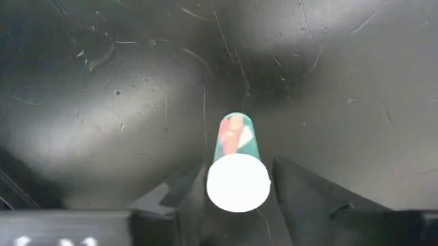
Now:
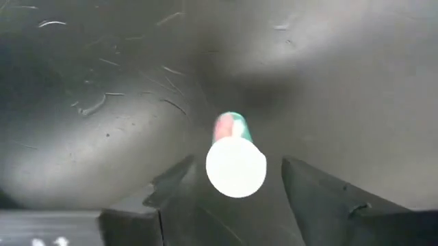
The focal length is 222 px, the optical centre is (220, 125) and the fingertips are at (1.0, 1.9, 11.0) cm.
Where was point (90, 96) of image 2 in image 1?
[97, 44]
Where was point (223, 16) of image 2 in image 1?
out of view
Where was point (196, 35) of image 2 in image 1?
out of view
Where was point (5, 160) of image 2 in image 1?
[12, 119]
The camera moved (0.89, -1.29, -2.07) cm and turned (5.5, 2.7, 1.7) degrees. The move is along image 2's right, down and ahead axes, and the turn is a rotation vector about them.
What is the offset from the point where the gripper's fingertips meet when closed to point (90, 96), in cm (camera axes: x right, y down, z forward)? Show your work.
In image 1: (97, 44)
Lens distortion: small
Without the rotation = (97, 44) rotated by (-5.5, -2.7, -1.7) degrees = (85, 69)
Parallax in y = 69 − 96 = -27 px
Pixels from centre = 69 − 125 = -56 px
Depth = (focal length × move down − pixels from centre × move ahead) ÷ parallax = (222 × (-1.29) − (-56) × (-2.07)) ÷ (-27) = (-286.38 − 115.92) ÷ (-27) = -402.3 ÷ (-27) = 14.9 cm
Right of the camera = (x − centre x) × depth ÷ focal length = (90 − 220) × 14.9 ÷ 222 = -8.7 cm
Down from the camera = (y − centre y) × depth ÷ focal length = (96 − 125) × 14.9 ÷ 222 = -1.9 cm
From the fingertips = (right, down, depth) − fingertips = (-8.7, -1.9, 14.9) − (1.0, 1.9, 11.0) = (-9.7, -3.8, 3.9) cm
Would the fingertips close on that exact spot? no
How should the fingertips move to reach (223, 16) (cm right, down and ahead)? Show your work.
In image 1: out of view, so can't triangulate
Depth ≈ 13.8 cm
Right of the camera = (x − centre x) × depth ÷ focal length = (223 − 220) × 13.8 ÷ 222 = 0.2 cm
Down from the camera = (y − centre y) × depth ÷ focal length = (16 − 125) × 13.8 ÷ 222 = -6.8 cm
From the fingertips = (right, down, depth) − fingertips = (0.2, -6.8, 13.8) − (1.0, 1.9, 11.0) = (-0.8, -8.7, 2.8) cm
Would the fingertips close on that exact spot? no
